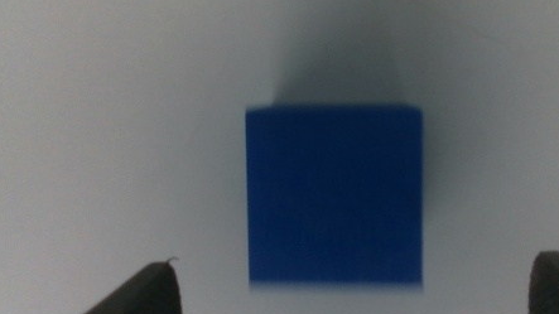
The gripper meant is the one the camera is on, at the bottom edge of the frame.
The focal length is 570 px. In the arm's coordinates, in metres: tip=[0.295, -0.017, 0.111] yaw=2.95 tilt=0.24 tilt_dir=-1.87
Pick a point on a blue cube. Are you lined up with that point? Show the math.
Blue cube: pixel (332, 197)
Going straight down, the gripper lands at: (345, 243)
Gap right in the picture ≈ -0.004 m
Gap up in the picture ≈ 0.014 m
Picture right, in the arm's axes = (cos(yaw), sin(yaw)) = (cos(2.95), sin(2.95)) = (-0.982, 0.190)
Picture up, in the arm's axes = (-sin(yaw), cos(yaw)) = (-0.190, -0.982)
Move = gap right × picture right + gap up × picture up = -0.004 × (-0.982, 0.190) + 0.014 × (-0.190, -0.982) = (0.001, -0.015) m
Goal = tip + move = (0.295, -0.017) + (0.001, -0.015) = (0.296, -0.032) m
Length of the move = √(0.001² + (-0.015)²) = 0.015 m
Lined up (within 0.02 m)? 0.015 < 0.02, so yes
